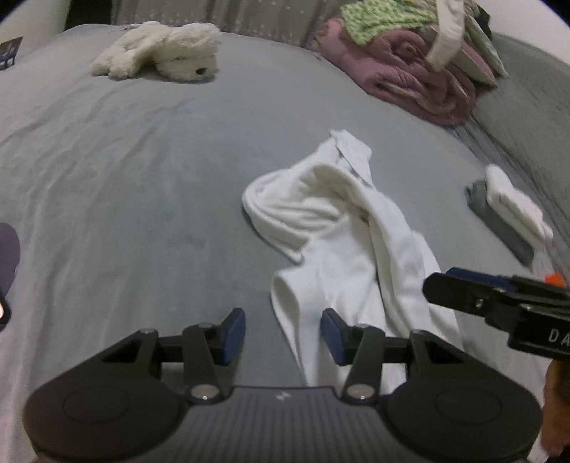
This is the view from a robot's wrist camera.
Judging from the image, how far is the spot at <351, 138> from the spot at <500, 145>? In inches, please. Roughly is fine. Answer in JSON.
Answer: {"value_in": 30}
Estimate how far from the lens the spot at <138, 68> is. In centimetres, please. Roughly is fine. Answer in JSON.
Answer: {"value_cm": 35}
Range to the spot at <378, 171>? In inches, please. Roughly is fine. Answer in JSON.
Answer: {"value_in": 14}
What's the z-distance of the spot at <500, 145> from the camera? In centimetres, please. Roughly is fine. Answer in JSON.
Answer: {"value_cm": 67}
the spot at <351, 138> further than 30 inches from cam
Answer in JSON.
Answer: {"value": false}
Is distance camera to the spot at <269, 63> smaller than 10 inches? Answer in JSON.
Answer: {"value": false}
